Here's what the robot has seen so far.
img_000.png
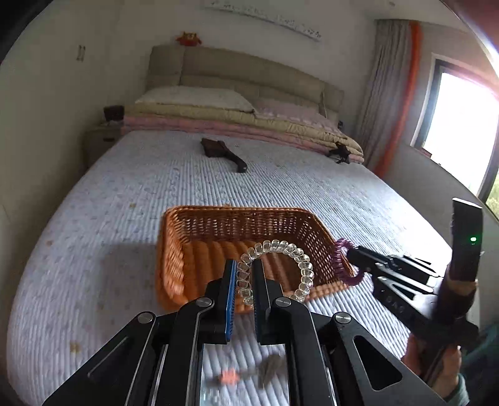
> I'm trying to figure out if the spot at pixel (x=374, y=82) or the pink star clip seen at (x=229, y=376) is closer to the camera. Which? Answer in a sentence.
Between the spot at pixel (x=374, y=82) and the pink star clip seen at (x=229, y=376), the one that comes first in depth is the pink star clip seen at (x=229, y=376).
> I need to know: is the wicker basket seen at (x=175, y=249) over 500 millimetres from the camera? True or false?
False
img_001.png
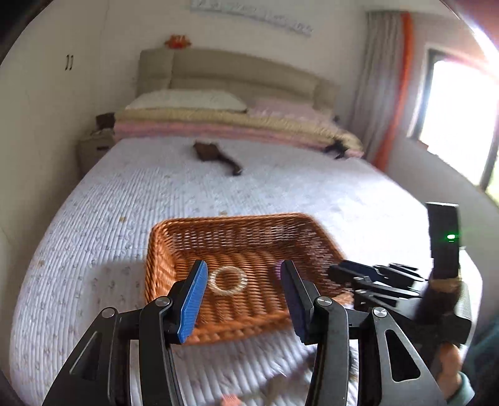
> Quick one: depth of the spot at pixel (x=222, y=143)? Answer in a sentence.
The z-distance from the camera to the spot at pixel (x=222, y=143) is 904 millimetres.
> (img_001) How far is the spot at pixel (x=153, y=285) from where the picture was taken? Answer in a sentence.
The spot at pixel (x=153, y=285) appears at a camera distance of 190 millimetres.
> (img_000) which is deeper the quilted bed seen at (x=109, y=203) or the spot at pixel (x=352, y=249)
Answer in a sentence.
Of the quilted bed seen at (x=109, y=203) and the spot at pixel (x=352, y=249), the more remote from the camera is the quilted bed seen at (x=109, y=203).
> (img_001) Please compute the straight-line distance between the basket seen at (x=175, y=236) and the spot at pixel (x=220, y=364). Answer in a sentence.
Measured point to point, the basket seen at (x=175, y=236) and the spot at pixel (x=220, y=364) are 200 millimetres apart.
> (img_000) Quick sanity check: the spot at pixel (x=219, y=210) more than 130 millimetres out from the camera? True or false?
True
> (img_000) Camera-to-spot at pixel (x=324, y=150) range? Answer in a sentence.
By my estimate, the spot at pixel (x=324, y=150) is 1229 millimetres from the camera.
